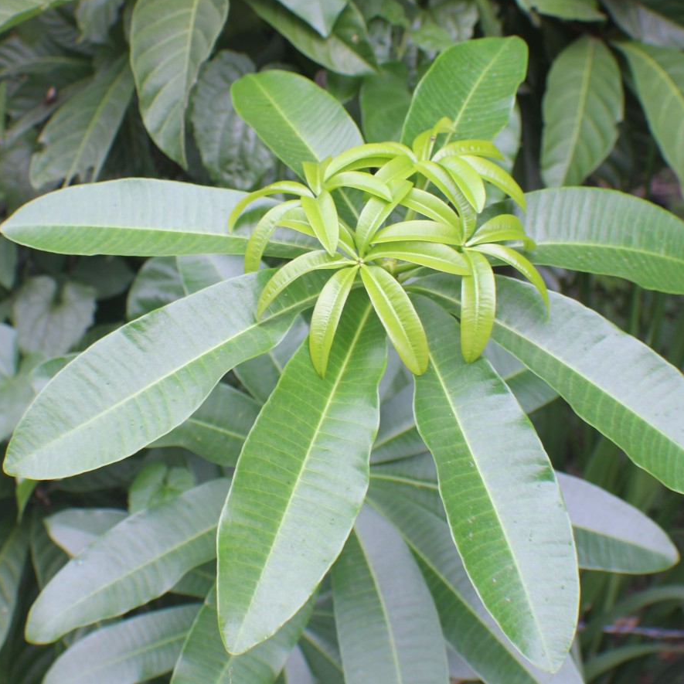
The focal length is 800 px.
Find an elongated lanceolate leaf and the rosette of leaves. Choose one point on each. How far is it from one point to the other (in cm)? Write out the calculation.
Elongated lanceolate leaf: pixel (498, 498), depth ≈ 31.1 cm
Rosette of leaves: pixel (398, 240), depth ≈ 33.2 cm
Difference in the image plane ≈ 10.9 cm
Depth difference = 33.2 − 31.1 = 2.1 cm
Distance = √(difference in the image plane² + depth difference²) = √(10.9² + 2.1²) = 11.1 cm
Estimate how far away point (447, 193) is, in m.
0.337
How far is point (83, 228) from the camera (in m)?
0.356
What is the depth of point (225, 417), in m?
0.431
